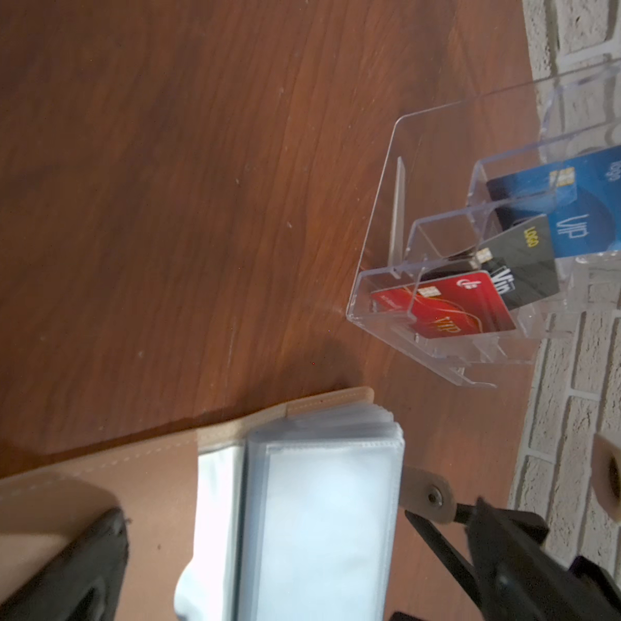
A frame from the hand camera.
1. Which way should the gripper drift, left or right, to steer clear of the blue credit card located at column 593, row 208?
left
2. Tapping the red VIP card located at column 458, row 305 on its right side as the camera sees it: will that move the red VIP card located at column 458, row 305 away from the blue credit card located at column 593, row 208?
yes
